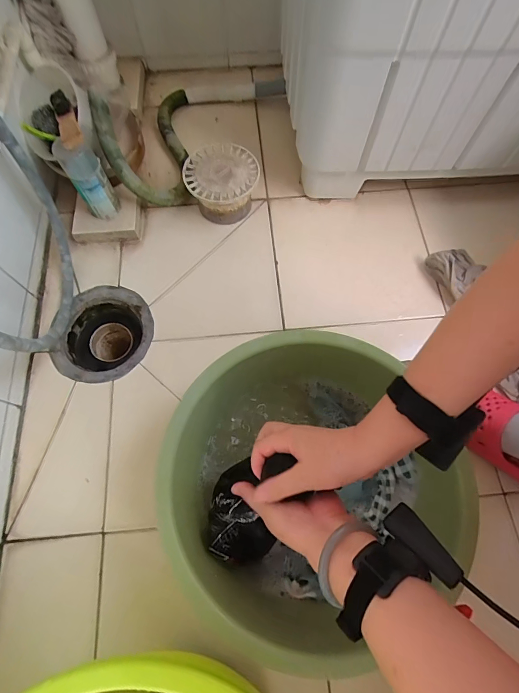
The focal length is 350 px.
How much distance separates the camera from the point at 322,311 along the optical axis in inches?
25.79

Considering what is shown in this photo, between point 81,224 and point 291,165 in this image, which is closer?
point 81,224

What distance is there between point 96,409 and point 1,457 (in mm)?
144

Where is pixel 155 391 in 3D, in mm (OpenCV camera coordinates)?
(-177, 76, 599)

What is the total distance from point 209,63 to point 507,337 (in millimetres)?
1156

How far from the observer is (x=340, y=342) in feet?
1.568

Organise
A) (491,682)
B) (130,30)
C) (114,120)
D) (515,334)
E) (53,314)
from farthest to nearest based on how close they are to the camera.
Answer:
(130,30), (114,120), (53,314), (515,334), (491,682)

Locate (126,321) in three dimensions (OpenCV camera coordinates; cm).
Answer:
(-27.1, -5.0, 72.0)

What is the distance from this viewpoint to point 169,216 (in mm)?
717

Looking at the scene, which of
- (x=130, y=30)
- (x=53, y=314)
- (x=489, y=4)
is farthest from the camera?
(x=130, y=30)

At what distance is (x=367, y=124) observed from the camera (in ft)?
1.885

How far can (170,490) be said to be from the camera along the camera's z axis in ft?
1.384

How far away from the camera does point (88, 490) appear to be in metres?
0.538

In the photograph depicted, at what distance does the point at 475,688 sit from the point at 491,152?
0.771 metres

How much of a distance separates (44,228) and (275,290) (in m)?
0.458

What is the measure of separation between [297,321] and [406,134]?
0.371 meters

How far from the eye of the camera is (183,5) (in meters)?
0.868

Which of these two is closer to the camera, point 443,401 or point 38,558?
point 443,401

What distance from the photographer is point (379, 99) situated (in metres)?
0.535

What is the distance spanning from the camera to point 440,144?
0.628m

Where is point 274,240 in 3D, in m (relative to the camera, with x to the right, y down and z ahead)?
(0.030, -0.209, 0.697)

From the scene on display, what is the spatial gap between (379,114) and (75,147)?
485 millimetres

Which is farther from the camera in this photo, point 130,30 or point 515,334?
point 130,30
